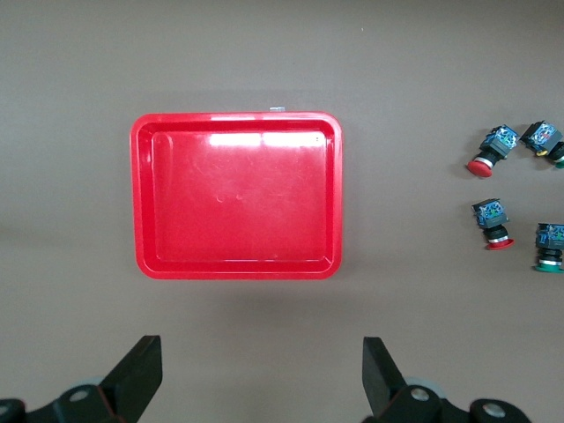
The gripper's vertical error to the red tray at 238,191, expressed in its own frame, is 7 cm up.
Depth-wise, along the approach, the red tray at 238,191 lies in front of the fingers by 41 cm.
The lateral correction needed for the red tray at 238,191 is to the left.
